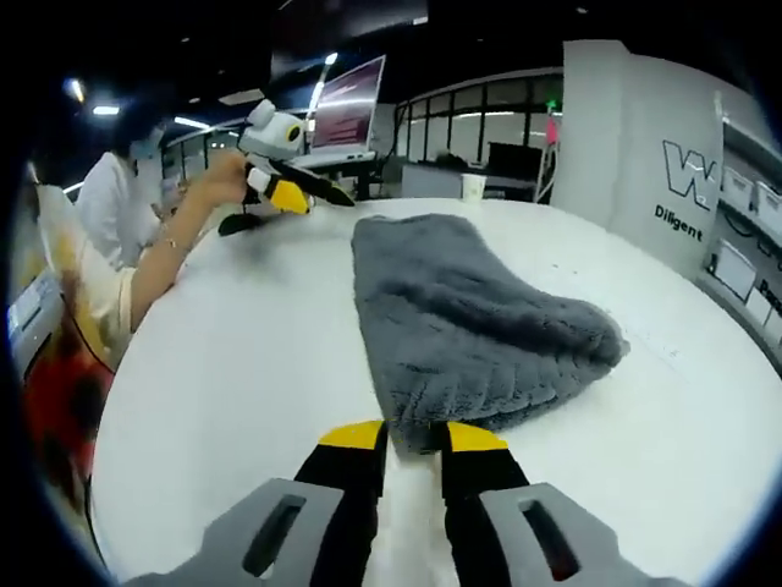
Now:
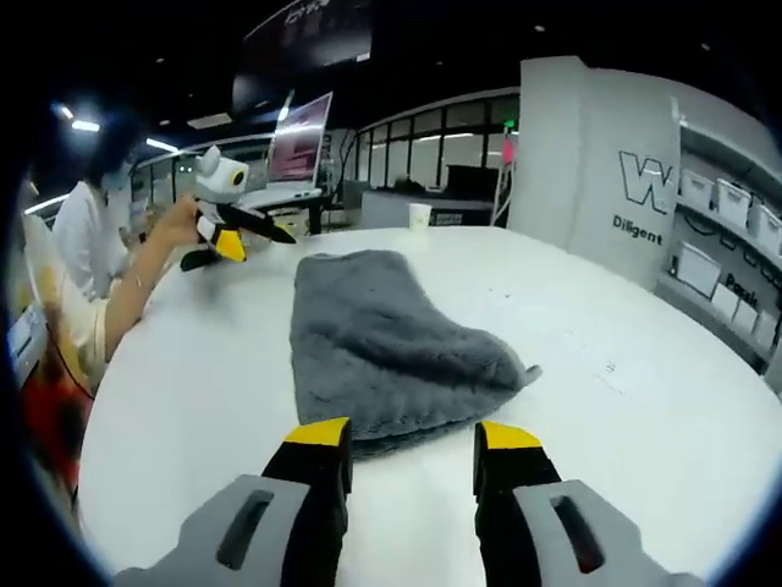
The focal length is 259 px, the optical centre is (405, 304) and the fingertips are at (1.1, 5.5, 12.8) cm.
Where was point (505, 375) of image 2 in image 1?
[608, 348]
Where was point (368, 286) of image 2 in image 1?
[441, 249]
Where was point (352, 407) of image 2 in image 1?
[456, 380]
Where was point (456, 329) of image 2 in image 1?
[548, 298]
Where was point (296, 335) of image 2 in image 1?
[363, 297]
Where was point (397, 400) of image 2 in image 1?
[506, 371]
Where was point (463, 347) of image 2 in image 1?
[567, 316]
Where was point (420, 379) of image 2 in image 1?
[521, 349]
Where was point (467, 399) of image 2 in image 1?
[572, 372]
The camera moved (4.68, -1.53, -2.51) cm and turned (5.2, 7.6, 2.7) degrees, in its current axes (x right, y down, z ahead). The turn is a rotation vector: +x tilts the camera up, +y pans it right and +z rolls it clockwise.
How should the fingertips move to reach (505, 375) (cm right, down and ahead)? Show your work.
In image 1: (608, 348)
Lens distortion: too large to triangulate
Estimated depth ~ 17.2 cm
Right of the camera ~ 7.3 cm
Down from the camera ~ 5.1 cm
Offset = (right, down, depth) - fingertips = (7.3, 5.1, 17.2) - (1.1, 5.5, 12.8) = (6.2, -0.4, 4.4) cm
Would the fingertips close on that exact spot? no
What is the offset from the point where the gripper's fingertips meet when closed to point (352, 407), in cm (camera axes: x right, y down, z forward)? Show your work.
In image 1: (456, 380)
Lens distortion: too large to triangulate
Estimated depth ~ 16.7 cm
Right of the camera ~ -3.7 cm
Down from the camera ~ 7.2 cm
Offset = (right, down, depth) - fingertips = (-3.7, 7.2, 16.7) - (1.1, 5.5, 12.8) = (-4.8, 1.7, 3.9) cm
Would the fingertips close on that exact spot? no
